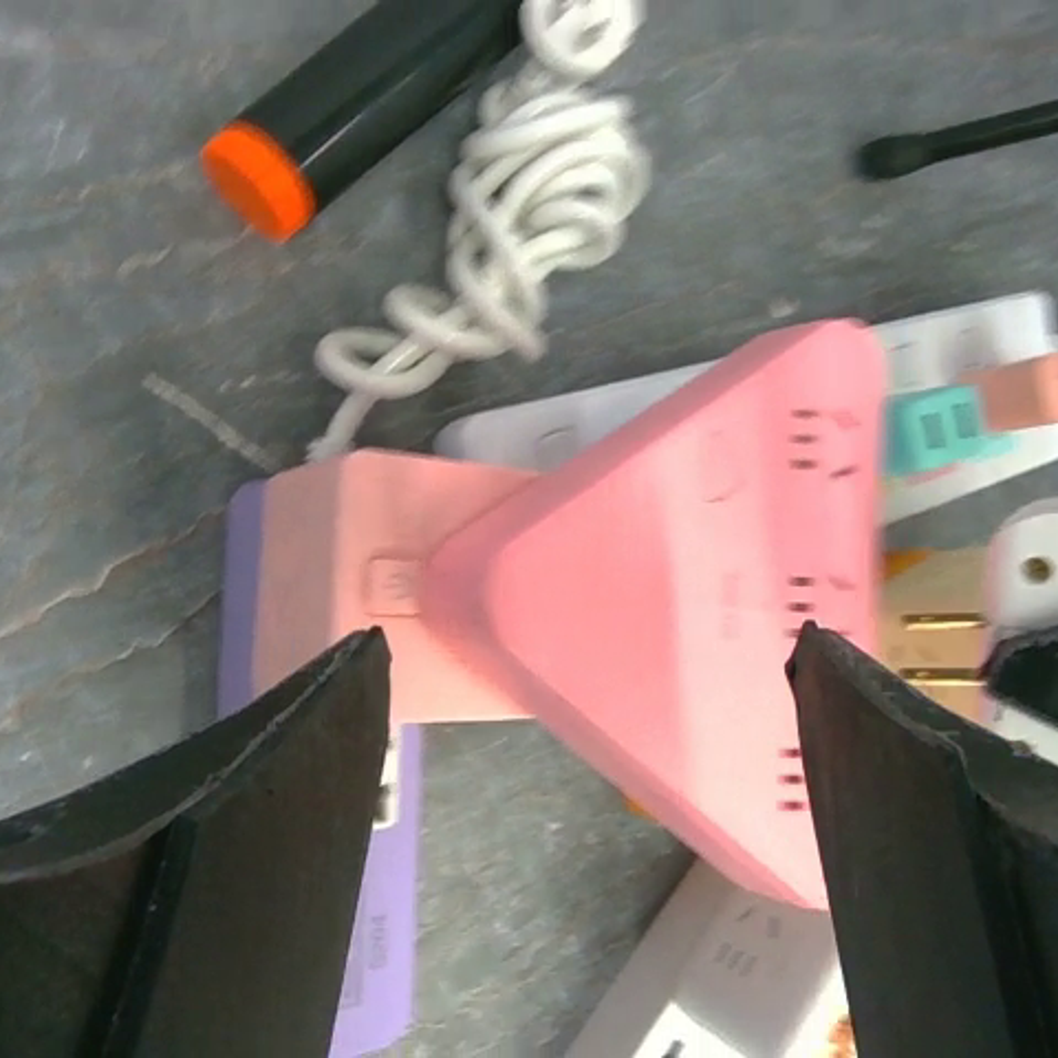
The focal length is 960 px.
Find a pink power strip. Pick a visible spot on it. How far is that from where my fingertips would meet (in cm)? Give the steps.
Where the fingertips would meet: at (593, 651), depth ≈ 14.9 cm
Pink power strip: at (594, 594), depth ≈ 19.9 cm
Ahead = object depth - fingertip depth = 19.9 - 14.9 = 5.0 cm
Right of the fingertips ≈ -0.1 cm
Down from the fingertips ≈ -0.6 cm
Distance = sqrt(ahead^2 + right^2 + down^2) = sqrt(5.0^2 + (-0.1)^2 + (-0.6)^2) = 5.0 cm
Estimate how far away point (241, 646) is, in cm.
26.0
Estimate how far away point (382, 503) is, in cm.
20.6
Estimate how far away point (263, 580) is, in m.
0.241
